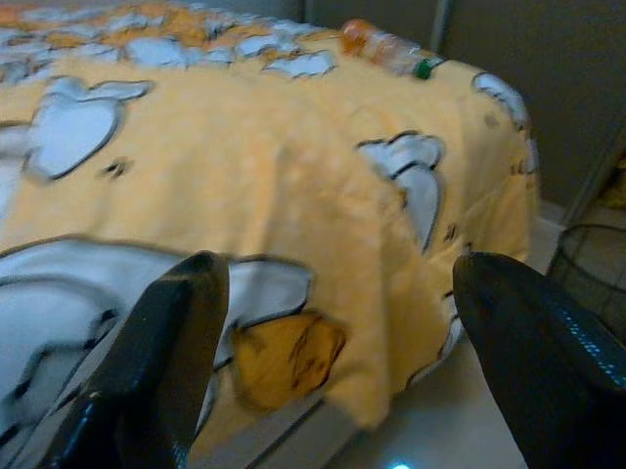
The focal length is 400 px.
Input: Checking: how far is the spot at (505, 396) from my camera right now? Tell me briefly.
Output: Close to 8.2 cm.
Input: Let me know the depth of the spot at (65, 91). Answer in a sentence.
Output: Its depth is about 40.2 cm.
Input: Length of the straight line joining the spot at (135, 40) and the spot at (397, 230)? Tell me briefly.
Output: 69.0 cm or so.
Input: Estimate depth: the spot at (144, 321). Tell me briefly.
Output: Roughly 6.9 cm from the viewpoint.
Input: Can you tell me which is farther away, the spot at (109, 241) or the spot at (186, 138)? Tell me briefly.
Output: Farther: the spot at (186, 138)
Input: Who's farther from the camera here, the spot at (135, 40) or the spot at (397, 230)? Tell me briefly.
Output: Probably the spot at (135, 40).
